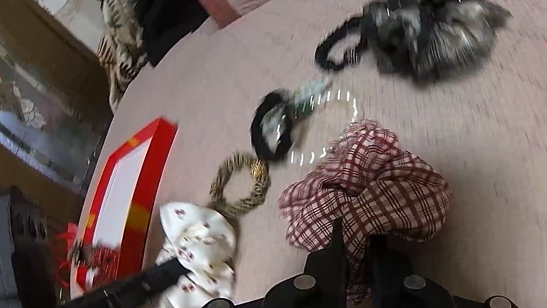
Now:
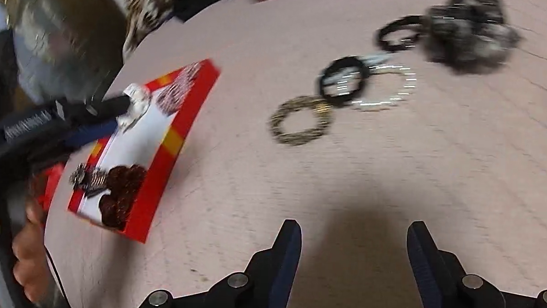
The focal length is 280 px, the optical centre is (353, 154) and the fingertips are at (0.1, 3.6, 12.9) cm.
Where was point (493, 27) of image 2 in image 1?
[463, 7]
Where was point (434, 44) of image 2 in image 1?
[382, 53]
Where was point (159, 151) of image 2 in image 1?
[125, 231]
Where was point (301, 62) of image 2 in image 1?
[242, 106]
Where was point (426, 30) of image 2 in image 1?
[372, 34]
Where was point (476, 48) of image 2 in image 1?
[439, 46]
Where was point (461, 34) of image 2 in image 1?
[412, 31]
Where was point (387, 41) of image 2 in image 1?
[331, 58]
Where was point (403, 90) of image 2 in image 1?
[348, 129]
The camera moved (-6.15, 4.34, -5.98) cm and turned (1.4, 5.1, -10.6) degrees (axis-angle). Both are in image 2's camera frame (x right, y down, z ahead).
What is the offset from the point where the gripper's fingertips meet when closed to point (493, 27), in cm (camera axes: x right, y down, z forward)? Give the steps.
In image 1: (463, 7)
Lens distortion: too large to triangulate
Depth by eye ≈ 21.7 cm
Right of the camera ≈ 13.0 cm
Down from the camera ≈ -11.9 cm
Offset = (right, down, depth) - fingertips = (13.0, -11.9, 21.7) - (0.1, 3.6, 12.9) = (12.9, -15.5, 8.8) cm
Between the fingers? no
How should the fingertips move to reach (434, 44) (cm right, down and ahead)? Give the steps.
In image 1: (382, 53)
Lens distortion: too large to triangulate
Depth by eye ≈ 24.3 cm
Right of the camera ≈ 7.6 cm
Down from the camera ≈ -10.4 cm
Offset = (right, down, depth) - fingertips = (7.6, -10.4, 24.3) - (0.1, 3.6, 12.9) = (7.5, -14.0, 11.4) cm
Between the fingers? no
